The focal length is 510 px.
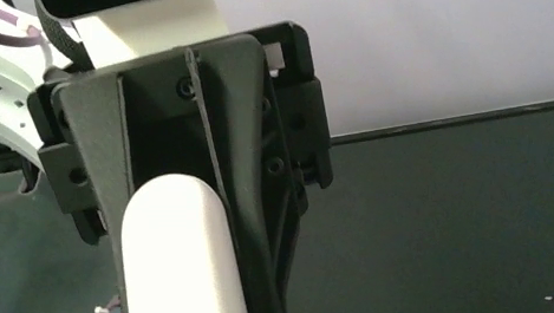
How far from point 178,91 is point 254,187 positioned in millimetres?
49

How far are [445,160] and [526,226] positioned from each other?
0.431 ft

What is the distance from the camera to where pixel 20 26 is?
372 mm

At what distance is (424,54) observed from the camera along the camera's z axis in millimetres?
729

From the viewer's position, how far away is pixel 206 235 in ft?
0.374

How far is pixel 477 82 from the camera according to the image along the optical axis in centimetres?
77.0

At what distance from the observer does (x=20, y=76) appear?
37.5cm

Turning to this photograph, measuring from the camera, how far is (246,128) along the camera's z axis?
14.3 centimetres

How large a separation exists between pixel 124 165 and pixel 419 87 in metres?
0.680

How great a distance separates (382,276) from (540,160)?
10.53 inches

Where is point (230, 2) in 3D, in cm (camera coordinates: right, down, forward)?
(-5.9, -19.3, 64.7)

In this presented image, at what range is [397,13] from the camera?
68.2 cm

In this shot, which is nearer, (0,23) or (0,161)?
(0,23)

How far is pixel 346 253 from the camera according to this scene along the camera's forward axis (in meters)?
0.581

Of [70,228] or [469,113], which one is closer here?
[70,228]

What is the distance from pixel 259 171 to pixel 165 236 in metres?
0.036

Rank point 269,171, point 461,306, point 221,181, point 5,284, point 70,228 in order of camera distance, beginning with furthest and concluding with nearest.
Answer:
1. point 70,228
2. point 5,284
3. point 461,306
4. point 269,171
5. point 221,181

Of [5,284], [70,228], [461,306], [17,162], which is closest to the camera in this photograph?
[461,306]

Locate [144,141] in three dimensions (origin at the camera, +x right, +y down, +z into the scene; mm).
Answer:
(-44, -5, 169)

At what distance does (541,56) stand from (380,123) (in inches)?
9.44

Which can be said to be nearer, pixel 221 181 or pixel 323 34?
pixel 221 181

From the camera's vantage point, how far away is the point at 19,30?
1.217ft

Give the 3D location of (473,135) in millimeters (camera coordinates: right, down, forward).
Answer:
(262, -28, 702)
